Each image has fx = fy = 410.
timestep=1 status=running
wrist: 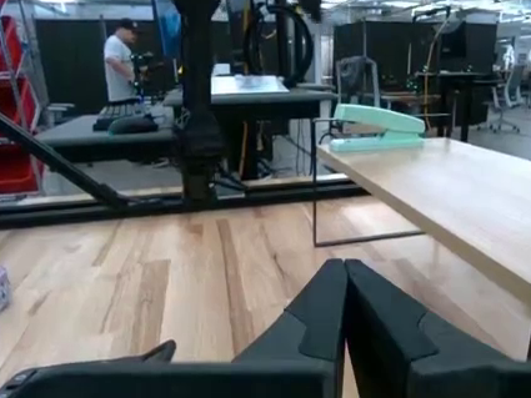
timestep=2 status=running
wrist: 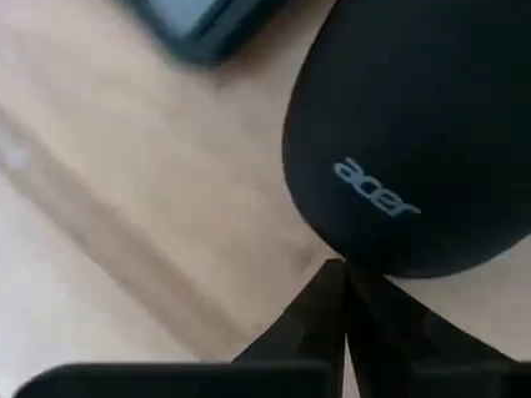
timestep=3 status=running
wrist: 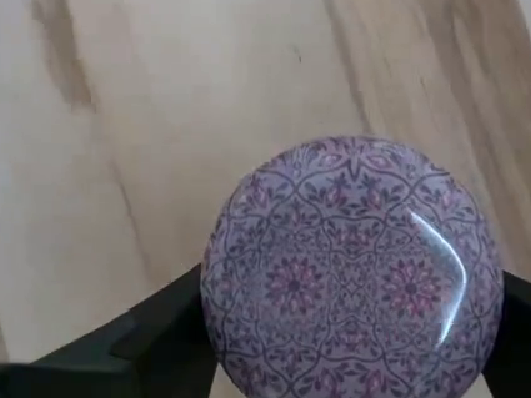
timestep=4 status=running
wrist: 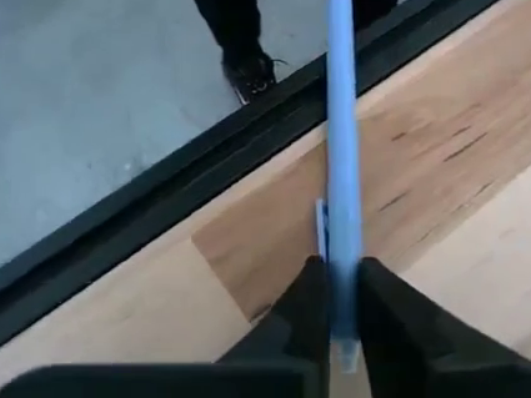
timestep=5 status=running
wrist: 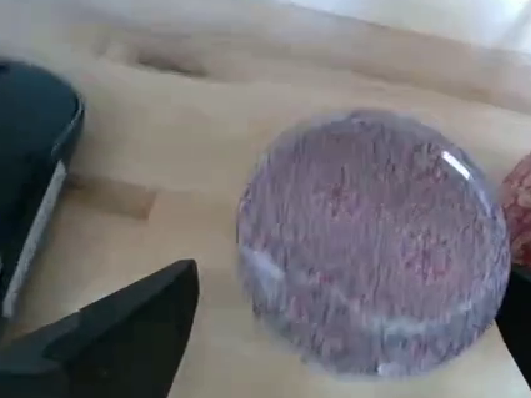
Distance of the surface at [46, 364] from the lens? Approximately 2 inches.
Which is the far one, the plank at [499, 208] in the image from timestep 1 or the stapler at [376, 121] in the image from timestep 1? The stapler, it's more distant.
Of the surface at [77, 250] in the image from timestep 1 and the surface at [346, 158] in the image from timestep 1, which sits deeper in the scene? The surface at [77, 250] in the image from timestep 1 is farther.
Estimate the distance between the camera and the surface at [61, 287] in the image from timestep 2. That's 5 inches.
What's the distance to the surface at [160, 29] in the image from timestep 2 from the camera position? Maybe 4 inches.
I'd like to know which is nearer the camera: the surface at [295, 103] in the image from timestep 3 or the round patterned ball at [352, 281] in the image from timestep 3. Looks like the round patterned ball at [352, 281] in the image from timestep 3.
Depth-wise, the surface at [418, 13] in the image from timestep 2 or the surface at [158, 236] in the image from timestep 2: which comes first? The surface at [418, 13] in the image from timestep 2 is in front.
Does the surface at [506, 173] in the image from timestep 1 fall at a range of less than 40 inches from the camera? yes
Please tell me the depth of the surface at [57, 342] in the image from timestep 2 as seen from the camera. Around 6 inches.
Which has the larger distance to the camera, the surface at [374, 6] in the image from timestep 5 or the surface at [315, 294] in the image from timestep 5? The surface at [374, 6] in the image from timestep 5, it's more distant.
